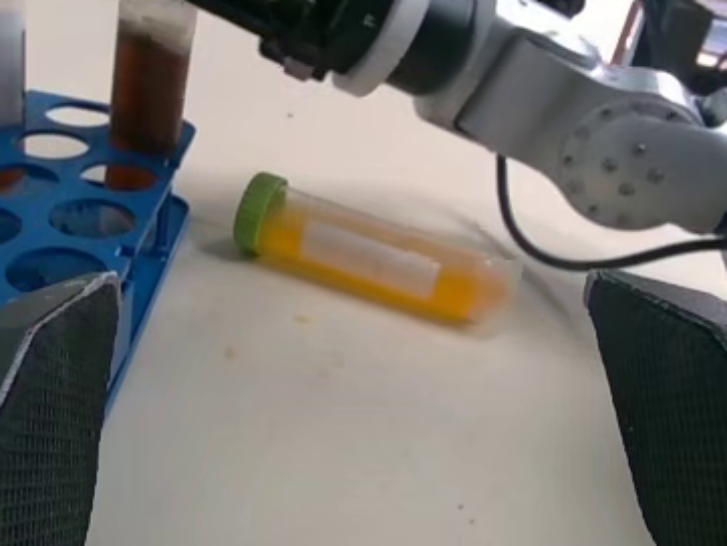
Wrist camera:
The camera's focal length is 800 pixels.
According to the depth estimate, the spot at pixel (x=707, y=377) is 7.8 cm from the camera.
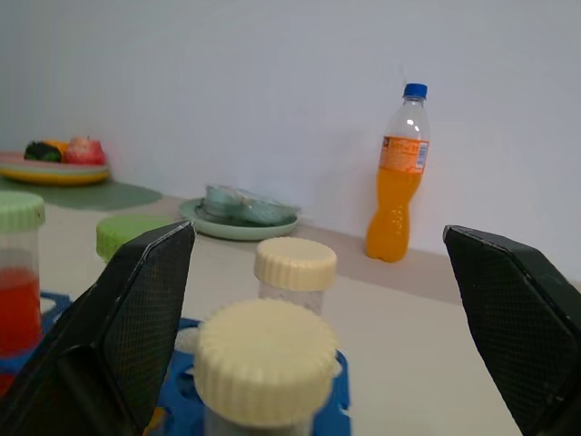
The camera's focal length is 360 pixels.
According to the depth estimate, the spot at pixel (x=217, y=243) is 50.7 cm from the camera.
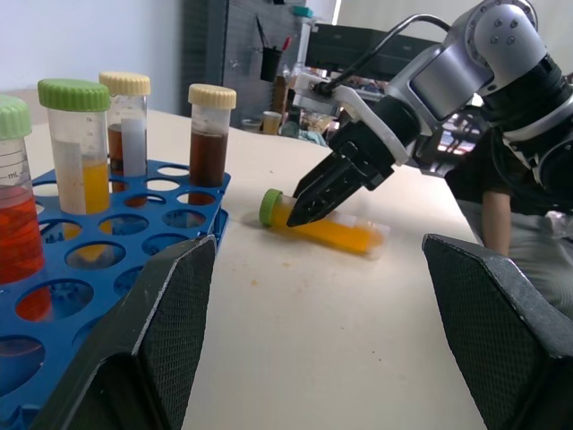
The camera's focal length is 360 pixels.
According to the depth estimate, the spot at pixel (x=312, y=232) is 31.8 cm from the camera.
